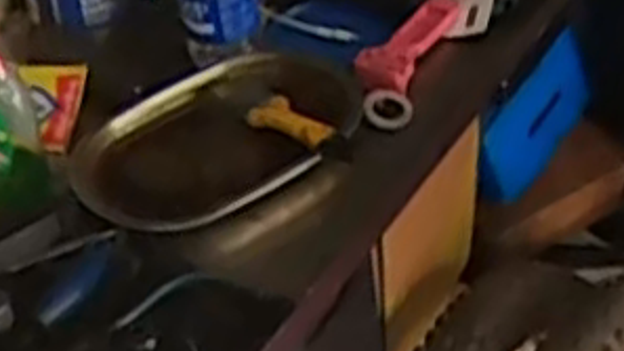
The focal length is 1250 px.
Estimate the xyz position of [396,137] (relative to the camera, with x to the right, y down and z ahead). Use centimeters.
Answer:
(6.3, -2.8, 93.6)

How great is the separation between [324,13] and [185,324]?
34.7cm

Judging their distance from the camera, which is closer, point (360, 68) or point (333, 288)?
point (333, 288)

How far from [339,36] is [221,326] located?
1.099 ft

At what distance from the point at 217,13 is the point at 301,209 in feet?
0.63

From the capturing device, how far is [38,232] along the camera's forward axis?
854mm

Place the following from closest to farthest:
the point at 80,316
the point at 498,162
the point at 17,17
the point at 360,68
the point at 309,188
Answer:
the point at 80,316 < the point at 309,188 < the point at 360,68 < the point at 17,17 < the point at 498,162

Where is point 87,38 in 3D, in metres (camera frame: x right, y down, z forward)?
(-0.200, -0.121, 1.097)

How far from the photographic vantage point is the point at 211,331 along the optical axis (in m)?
0.78

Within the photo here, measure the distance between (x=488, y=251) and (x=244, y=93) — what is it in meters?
0.49

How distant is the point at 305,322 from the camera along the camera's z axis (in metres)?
0.81

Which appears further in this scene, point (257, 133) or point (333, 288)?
point (257, 133)

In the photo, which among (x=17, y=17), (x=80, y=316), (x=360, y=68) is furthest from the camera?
(x=17, y=17)

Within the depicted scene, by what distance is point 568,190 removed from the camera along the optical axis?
142.5cm

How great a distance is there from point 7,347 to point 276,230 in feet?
0.68

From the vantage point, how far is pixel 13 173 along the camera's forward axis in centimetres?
90.2

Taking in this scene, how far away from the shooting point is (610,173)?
1446 millimetres

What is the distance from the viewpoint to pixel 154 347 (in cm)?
77.5

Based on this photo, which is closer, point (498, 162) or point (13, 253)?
point (13, 253)

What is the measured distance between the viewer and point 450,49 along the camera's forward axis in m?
1.01

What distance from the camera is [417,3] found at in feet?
3.46

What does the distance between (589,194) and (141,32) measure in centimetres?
57.0

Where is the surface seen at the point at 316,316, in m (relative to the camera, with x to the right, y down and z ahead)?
(0.003, 0.092, 0.819)
